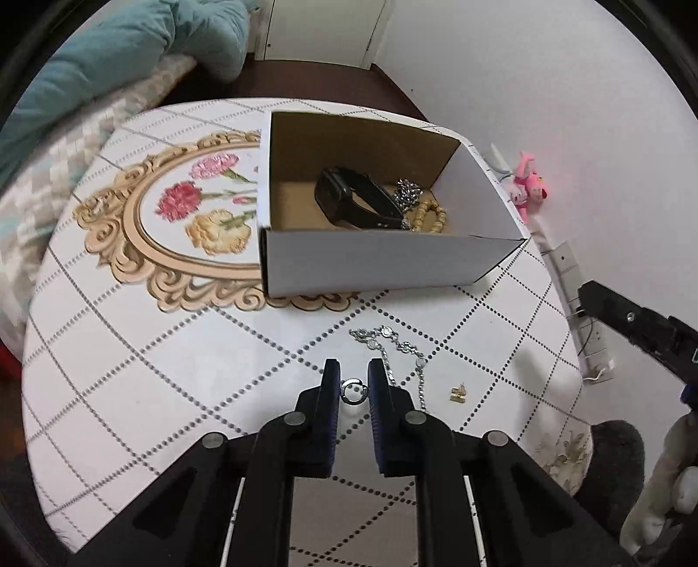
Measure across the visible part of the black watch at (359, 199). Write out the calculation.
Physical span: about 6.9 cm
Edge pixels: (314, 192), (397, 205)
Span in pixels = sqrt((397 - 314)^2 + (205 - 192)^2) = 84 px
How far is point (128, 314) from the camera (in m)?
0.136
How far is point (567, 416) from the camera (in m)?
0.192
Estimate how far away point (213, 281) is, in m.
0.164
